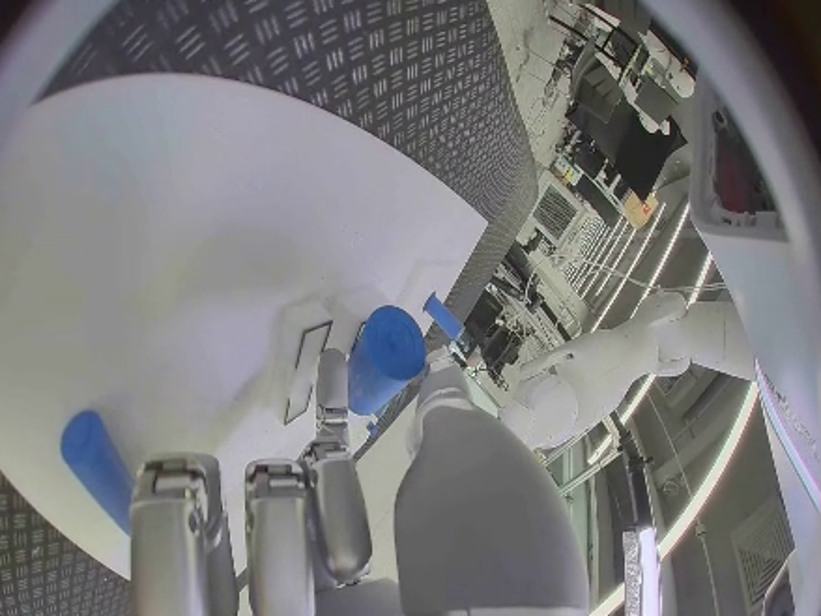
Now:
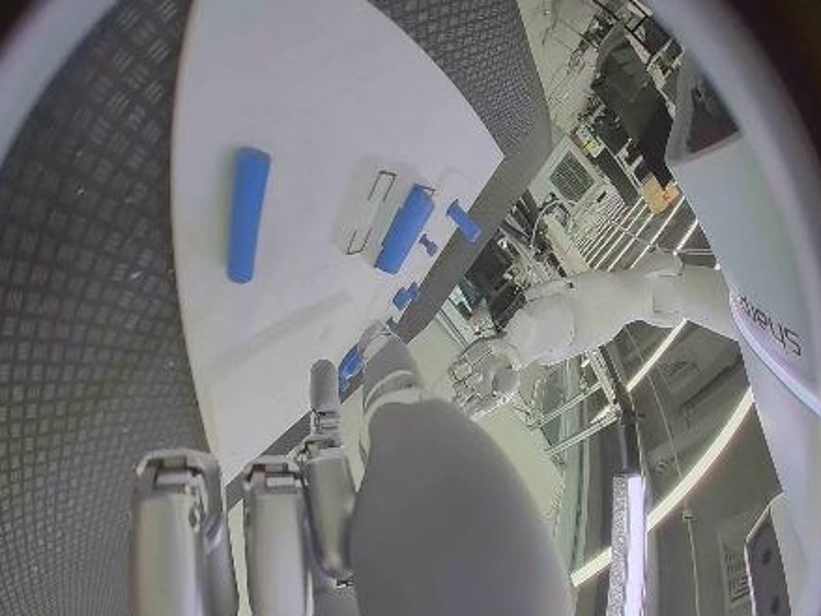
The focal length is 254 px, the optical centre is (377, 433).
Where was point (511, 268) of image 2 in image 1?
[502, 313]
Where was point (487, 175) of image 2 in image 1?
[469, 250]
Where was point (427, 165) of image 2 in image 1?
[391, 273]
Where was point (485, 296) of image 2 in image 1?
[479, 344]
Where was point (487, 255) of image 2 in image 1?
[478, 307]
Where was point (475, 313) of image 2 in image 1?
[470, 360]
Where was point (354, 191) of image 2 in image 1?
[278, 356]
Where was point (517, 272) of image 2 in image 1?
[508, 317]
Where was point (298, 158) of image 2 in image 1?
[170, 371]
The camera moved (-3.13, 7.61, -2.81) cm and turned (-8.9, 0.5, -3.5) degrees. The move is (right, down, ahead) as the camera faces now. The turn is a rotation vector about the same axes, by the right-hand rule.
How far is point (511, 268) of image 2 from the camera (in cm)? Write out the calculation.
In image 1: (502, 313)
Lens distortion: too large to triangulate
Estimated depth ~ 145.1 cm
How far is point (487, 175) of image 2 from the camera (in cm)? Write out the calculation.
In image 1: (469, 250)
Lens distortion: too large to triangulate
Estimated depth ~ 25.1 cm
